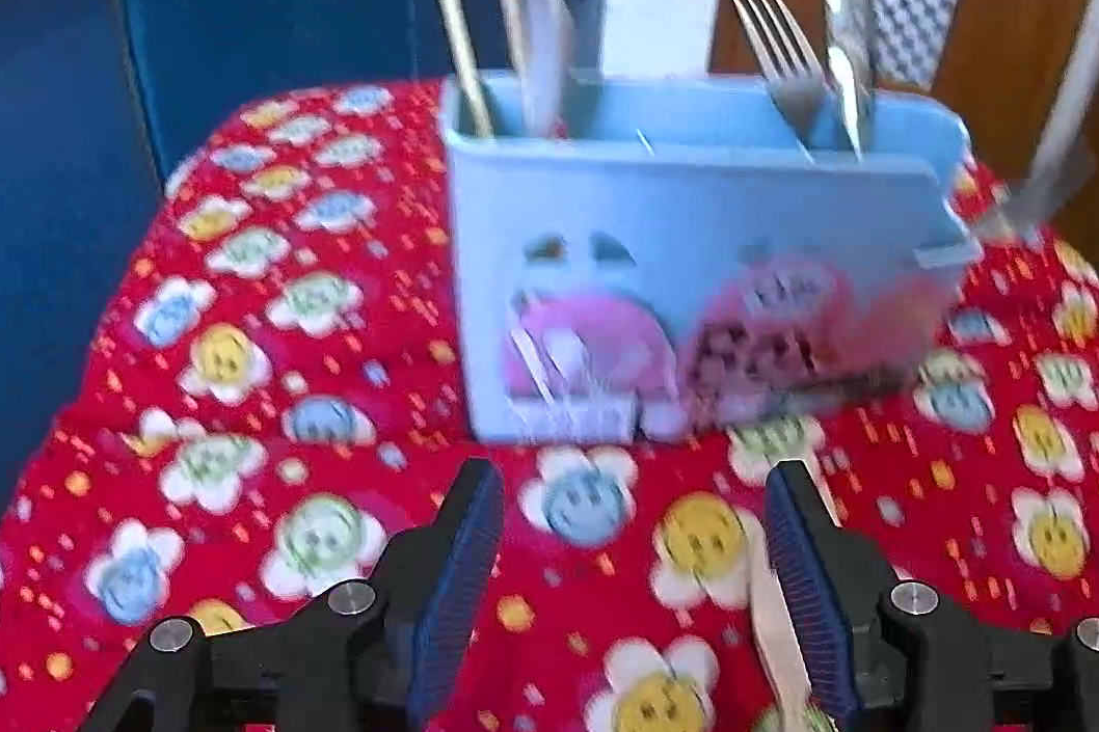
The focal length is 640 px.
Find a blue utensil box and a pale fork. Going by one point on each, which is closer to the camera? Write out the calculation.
Blue utensil box: pixel (674, 269), depth ≈ 18.4 cm
Pale fork: pixel (796, 82), depth ≈ 22.3 cm
Depths: 18.4 < 22.3
Closer to the camera: blue utensil box
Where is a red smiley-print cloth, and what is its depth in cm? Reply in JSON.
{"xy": [270, 410], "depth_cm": 22.6}
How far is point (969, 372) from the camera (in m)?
0.286
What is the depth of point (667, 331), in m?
0.196
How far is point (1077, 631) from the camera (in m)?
0.061
